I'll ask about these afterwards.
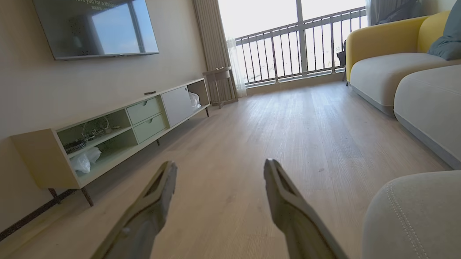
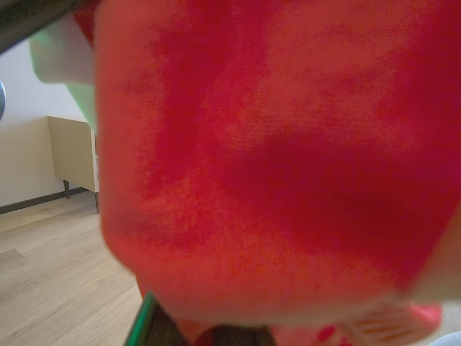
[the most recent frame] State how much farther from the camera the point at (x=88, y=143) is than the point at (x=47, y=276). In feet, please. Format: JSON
{"estimate_ft": 1.0}
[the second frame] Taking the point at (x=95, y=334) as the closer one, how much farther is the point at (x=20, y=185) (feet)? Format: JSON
{"estimate_ft": 1.8}
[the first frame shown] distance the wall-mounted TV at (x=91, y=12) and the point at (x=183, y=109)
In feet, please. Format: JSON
{"estimate_ft": 3.5}
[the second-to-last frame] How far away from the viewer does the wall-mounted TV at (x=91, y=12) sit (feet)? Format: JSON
{"estimate_ft": 5.2}
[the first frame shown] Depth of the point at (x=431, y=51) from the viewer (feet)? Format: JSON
{"estimate_ft": 4.8}
